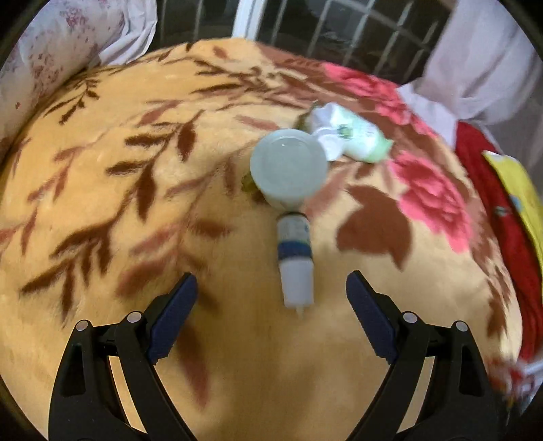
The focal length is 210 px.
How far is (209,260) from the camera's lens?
0.131 meters

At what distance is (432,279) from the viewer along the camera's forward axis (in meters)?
0.166

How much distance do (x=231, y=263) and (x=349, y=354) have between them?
0.335 feet

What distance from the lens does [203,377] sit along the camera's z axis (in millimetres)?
84

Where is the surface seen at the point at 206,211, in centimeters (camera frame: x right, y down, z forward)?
(-4.8, -0.7, 14.7)

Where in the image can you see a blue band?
[295,250]

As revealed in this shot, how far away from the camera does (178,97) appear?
0.692ft

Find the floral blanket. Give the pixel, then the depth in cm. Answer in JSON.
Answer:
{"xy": [136, 170], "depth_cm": 14.2}

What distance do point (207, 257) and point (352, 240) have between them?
0.117 m

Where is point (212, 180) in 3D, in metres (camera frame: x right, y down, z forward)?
(-0.048, -0.032, 0.159)

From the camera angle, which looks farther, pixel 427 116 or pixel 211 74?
pixel 427 116

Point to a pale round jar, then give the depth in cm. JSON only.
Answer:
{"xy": [288, 168], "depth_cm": 10.5}

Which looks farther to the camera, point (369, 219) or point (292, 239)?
point (369, 219)

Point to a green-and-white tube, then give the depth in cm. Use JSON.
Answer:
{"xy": [353, 136], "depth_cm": 18.7}

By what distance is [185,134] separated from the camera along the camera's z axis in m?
0.173

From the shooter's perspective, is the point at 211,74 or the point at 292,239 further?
the point at 211,74

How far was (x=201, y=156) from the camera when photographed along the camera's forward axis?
167 millimetres

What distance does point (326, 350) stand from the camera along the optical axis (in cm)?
11.3

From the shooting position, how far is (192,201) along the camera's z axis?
0.147 meters

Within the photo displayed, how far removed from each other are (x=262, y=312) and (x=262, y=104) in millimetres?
235

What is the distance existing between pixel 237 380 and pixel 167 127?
21.7 cm
